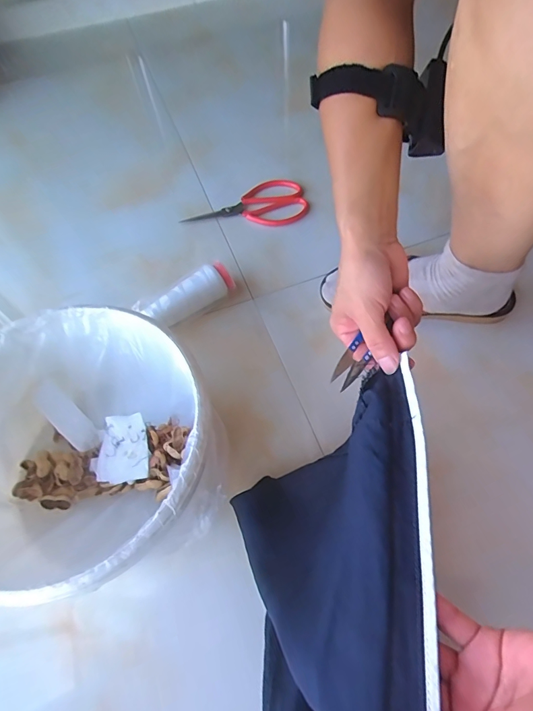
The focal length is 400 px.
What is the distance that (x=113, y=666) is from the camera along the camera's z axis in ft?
1.158

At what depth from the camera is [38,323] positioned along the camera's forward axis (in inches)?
14.71

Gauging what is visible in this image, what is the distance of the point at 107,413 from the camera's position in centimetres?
44.4

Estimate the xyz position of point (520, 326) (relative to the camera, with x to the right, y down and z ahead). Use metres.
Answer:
(0.318, -0.036, 0.507)

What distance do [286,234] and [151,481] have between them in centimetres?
38.7

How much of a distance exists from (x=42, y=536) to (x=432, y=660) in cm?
30.1

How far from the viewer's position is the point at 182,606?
0.375 meters

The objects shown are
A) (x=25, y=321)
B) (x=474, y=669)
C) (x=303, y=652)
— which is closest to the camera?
(x=474, y=669)

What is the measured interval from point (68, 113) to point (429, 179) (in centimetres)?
67.8

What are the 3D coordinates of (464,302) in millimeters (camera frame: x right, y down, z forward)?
(220, -59, 450)

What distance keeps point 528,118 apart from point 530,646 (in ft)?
0.968

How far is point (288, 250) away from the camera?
1.882 feet

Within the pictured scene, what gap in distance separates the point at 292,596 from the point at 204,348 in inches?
11.29

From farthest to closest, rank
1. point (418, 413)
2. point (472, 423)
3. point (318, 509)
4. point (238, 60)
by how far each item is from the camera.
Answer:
point (238, 60)
point (472, 423)
point (318, 509)
point (418, 413)

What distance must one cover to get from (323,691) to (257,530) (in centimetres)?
13.3

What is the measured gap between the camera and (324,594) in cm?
27.2

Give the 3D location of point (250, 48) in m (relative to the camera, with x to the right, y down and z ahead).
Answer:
(-0.039, -0.732, 0.961)

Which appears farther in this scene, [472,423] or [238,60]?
[238,60]

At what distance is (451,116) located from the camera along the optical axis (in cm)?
29.1

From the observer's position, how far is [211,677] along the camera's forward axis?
351 mm

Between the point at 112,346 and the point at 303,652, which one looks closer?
the point at 303,652

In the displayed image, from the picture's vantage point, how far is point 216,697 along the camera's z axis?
344mm

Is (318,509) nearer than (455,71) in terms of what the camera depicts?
No
